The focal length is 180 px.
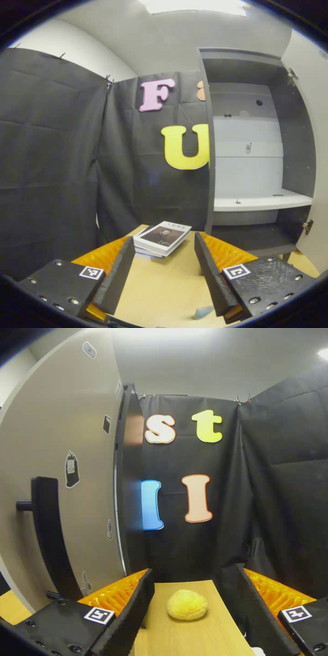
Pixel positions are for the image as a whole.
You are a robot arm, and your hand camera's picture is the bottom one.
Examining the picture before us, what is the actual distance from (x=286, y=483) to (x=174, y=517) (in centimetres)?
61.3

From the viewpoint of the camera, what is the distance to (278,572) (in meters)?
0.610

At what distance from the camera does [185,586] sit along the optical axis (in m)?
0.731

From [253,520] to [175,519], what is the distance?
1.463 feet

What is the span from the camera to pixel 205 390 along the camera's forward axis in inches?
41.27

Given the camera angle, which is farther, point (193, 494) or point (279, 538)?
point (193, 494)

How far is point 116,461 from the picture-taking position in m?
0.408

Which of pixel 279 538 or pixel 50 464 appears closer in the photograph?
pixel 50 464

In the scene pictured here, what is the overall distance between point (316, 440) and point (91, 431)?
724 mm

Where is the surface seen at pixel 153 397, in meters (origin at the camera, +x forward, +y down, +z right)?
(1.031, -0.750, -0.107)

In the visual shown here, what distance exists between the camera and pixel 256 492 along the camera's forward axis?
2.688ft

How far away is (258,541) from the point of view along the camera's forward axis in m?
0.810

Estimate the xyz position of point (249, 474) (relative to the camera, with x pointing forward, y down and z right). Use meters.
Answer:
(0.878, -0.120, 0.486)

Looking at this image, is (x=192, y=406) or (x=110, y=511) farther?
(x=192, y=406)

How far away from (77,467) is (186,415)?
96.1cm

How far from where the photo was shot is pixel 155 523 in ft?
2.858

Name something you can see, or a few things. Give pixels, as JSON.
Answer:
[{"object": "table", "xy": [188, 645]}, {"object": "door", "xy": [66, 437]}]

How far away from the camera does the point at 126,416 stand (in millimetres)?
406
